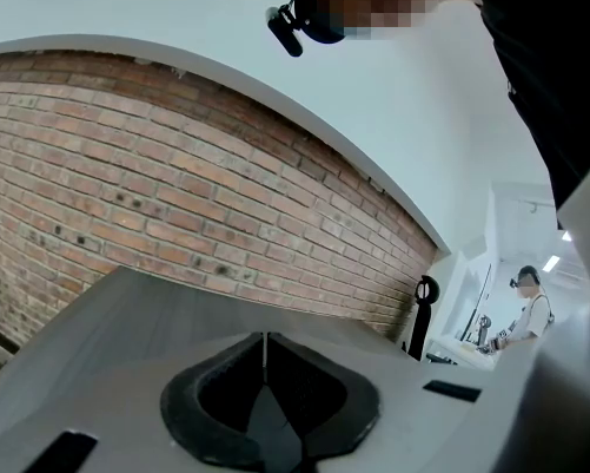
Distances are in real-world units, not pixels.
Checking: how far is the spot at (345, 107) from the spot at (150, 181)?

68.6 cm

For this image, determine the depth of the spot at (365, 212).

84.2 cm

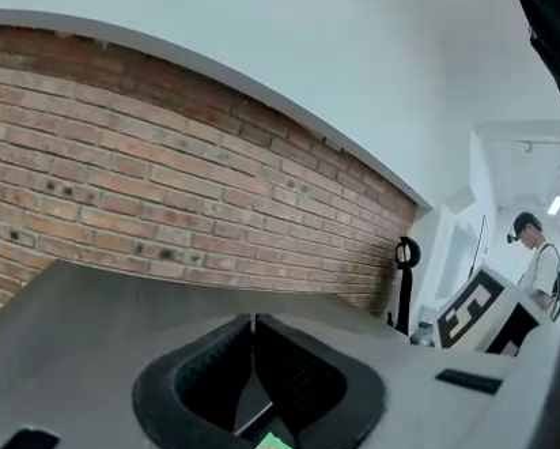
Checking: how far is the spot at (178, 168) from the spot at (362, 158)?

76.4 cm

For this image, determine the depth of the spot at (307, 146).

79.8 cm

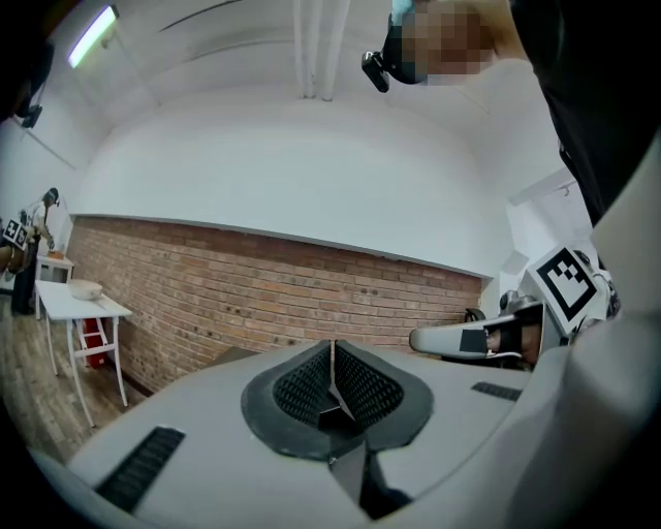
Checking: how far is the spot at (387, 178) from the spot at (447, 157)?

88.2 cm

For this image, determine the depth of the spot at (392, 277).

95.5 cm

